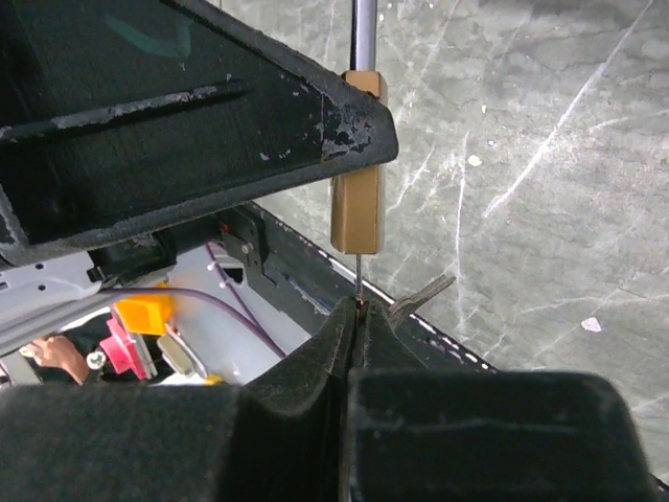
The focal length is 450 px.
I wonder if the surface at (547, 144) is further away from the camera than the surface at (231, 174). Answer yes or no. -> yes
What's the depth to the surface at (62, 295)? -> 41.5 centimetres
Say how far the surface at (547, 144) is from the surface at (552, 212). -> 3.4 centimetres
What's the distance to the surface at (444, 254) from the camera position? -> 29.0 centimetres
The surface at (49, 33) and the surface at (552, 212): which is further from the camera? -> the surface at (552, 212)
